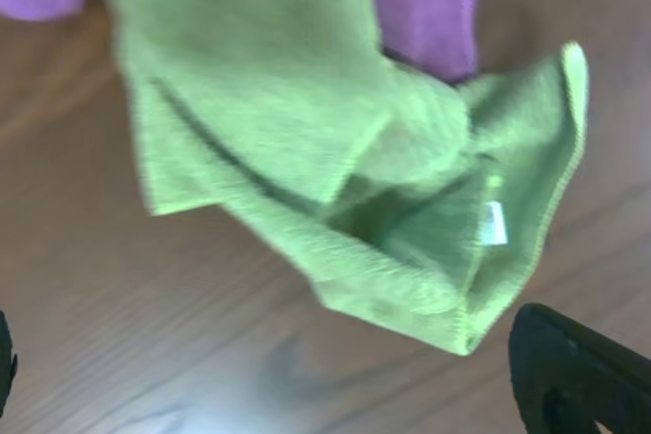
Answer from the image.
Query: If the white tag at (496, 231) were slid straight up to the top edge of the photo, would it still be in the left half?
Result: no
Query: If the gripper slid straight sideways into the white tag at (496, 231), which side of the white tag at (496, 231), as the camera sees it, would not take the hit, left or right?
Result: right
